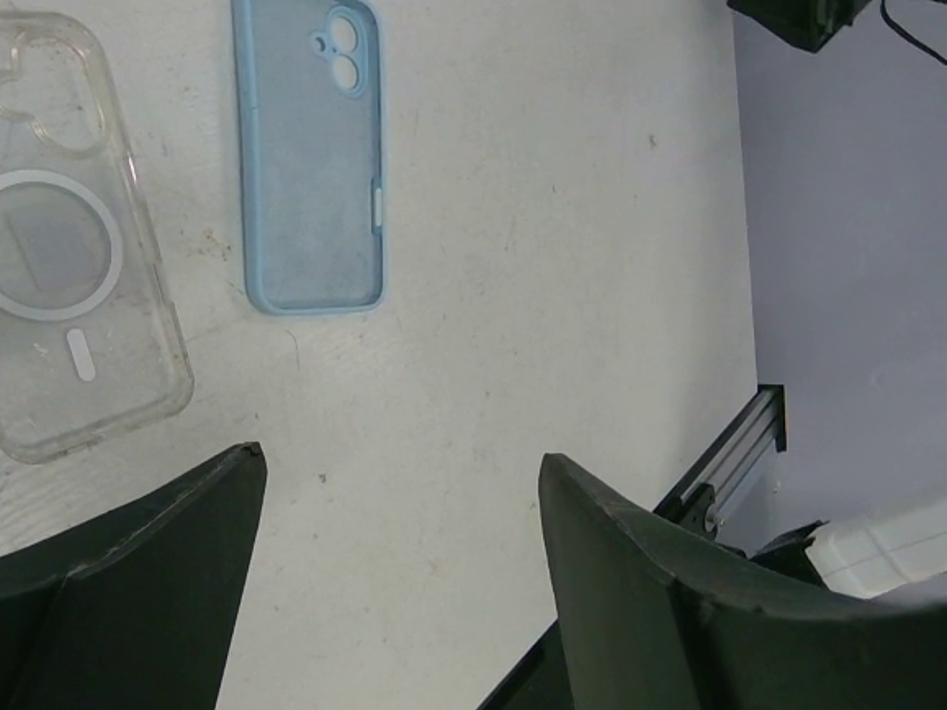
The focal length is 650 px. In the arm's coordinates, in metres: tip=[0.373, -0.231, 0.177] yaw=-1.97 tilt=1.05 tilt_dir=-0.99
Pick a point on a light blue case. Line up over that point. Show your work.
Light blue case: at (313, 133)
Going straight down, the gripper lands at: (140, 405)
Gap right in the image ≈ 0.081 m
Gap up in the image ≈ 0.125 m
Image right, in the arm's axes = (cos(yaw), sin(yaw)) = (cos(-1.97), sin(-1.97)) = (-0.389, -0.921)
Image up, in the arm's axes = (-sin(yaw), cos(yaw)) = (0.921, -0.389)
Move = gap right × image right + gap up × image up = 0.081 × (-0.389, -0.921) + 0.125 × (0.921, -0.389) = (0.084, -0.123) m
Target = tip + move = (0.373, -0.231) + (0.084, -0.123) = (0.457, -0.354) m
Length of the move = √(0.084² + (-0.123)²) = 0.149 m
Lined up to begin with (within 0.02 m)? 0.149 ≥ 0.02, so no
